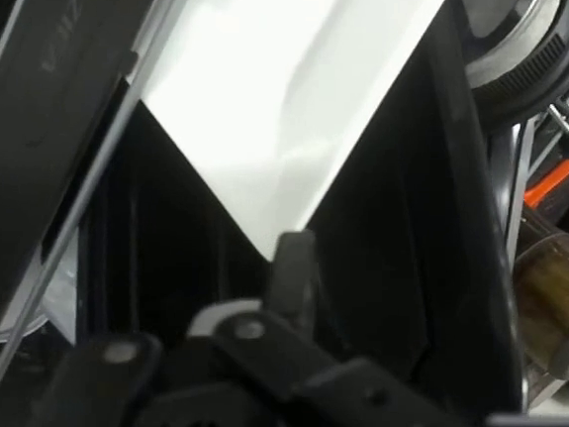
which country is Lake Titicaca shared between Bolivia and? Lake Titicaca is shared between Bolivia and Peru.
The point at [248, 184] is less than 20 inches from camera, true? yes
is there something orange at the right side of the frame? Yes, there's a bit of something orange at the right edge.
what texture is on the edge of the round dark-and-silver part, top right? fine ridges
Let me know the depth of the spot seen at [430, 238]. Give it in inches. 8.3 inches
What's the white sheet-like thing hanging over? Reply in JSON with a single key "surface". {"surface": "black bin or tray"}
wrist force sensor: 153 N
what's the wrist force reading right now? The wrist force sensor reads 153 N.
